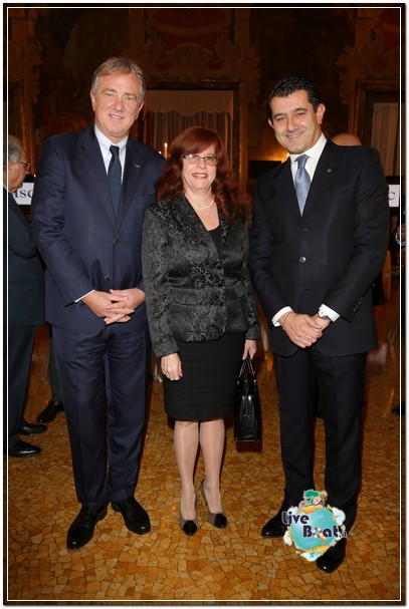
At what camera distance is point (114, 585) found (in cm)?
229

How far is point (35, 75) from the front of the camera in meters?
12.1

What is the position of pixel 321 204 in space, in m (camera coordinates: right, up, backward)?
(0.52, 0.44, -2.24)

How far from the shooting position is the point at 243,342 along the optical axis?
2607 mm

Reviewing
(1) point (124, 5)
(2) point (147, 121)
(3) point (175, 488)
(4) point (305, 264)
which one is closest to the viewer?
(4) point (305, 264)

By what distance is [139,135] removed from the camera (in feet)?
44.4

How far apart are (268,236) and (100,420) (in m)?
1.29

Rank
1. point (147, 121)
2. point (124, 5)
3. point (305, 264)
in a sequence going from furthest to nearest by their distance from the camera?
point (147, 121) > point (124, 5) > point (305, 264)

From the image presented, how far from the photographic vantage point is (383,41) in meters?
12.1

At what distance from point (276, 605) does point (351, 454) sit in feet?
2.41

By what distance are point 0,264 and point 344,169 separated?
6.26 ft

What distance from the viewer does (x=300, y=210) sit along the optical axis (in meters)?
2.33

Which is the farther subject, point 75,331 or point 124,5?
point 124,5

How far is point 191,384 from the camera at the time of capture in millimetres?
2510

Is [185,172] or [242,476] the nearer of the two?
[185,172]

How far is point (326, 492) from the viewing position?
2529 mm

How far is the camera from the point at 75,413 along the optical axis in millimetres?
2582

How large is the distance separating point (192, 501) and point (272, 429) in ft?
4.57

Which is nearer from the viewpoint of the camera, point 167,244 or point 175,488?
point 167,244

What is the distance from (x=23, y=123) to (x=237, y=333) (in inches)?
460

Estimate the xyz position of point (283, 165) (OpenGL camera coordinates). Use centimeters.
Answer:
(38, 67, -244)

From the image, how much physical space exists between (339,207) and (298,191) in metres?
0.23

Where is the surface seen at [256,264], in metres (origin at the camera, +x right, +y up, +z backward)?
(0.26, 0.20, -2.49)
